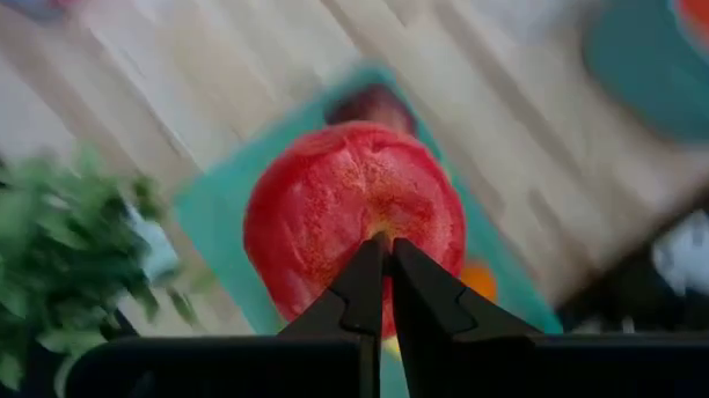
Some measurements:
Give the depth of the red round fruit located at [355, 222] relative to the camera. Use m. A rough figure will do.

~0.11 m.

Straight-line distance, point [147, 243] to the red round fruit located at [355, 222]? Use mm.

~261 mm.

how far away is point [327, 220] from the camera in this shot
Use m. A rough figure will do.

~0.11 m.

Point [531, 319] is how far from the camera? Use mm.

~337 mm.

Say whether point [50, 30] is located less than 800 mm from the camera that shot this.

Yes.

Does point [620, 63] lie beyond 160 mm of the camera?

Yes.

